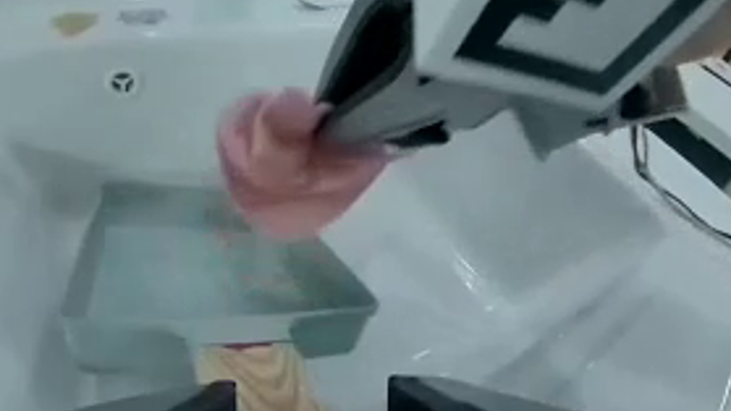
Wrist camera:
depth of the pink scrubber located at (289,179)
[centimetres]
19.8 centimetres.
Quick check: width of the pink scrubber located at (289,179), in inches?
3.1 inches.
